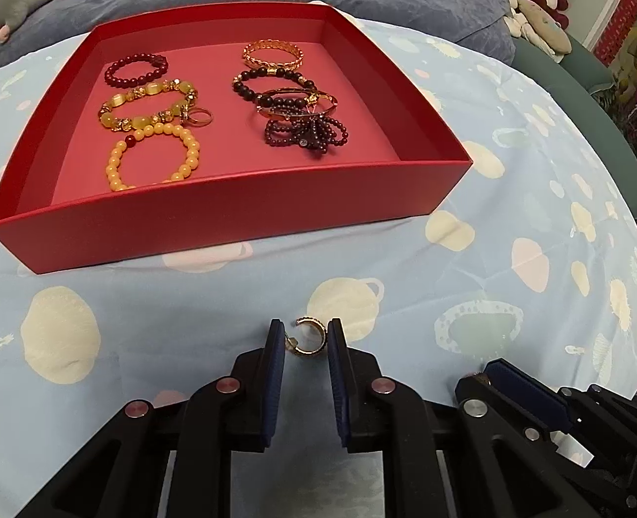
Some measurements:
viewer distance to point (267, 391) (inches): 3.2
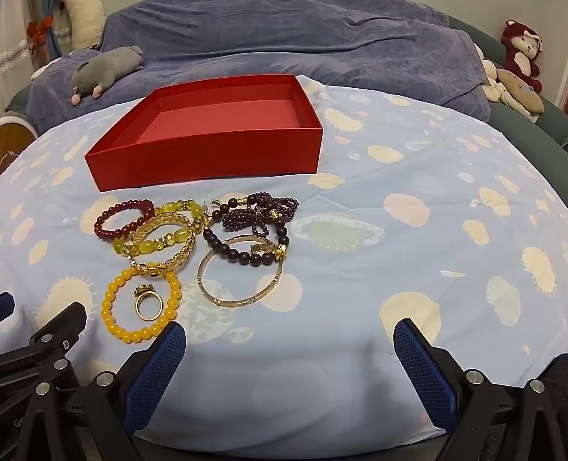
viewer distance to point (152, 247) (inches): 7.3
